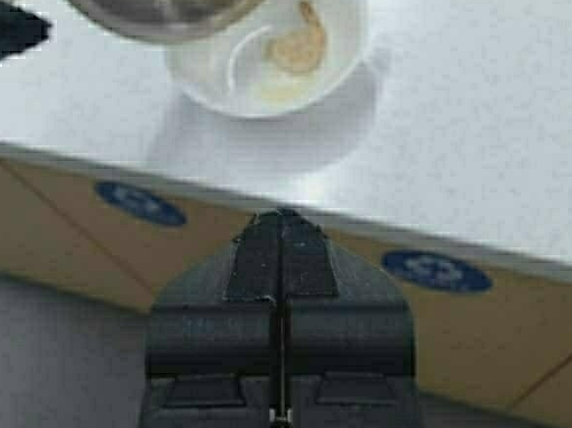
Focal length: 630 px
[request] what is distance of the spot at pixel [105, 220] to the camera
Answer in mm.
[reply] 685 mm
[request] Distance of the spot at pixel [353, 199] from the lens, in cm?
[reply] 42.1 cm
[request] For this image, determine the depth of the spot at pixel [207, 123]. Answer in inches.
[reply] 17.9 in
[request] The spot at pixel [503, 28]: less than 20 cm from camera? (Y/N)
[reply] N
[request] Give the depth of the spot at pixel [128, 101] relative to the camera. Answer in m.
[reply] 0.471 m
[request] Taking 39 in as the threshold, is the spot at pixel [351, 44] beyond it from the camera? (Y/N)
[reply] N
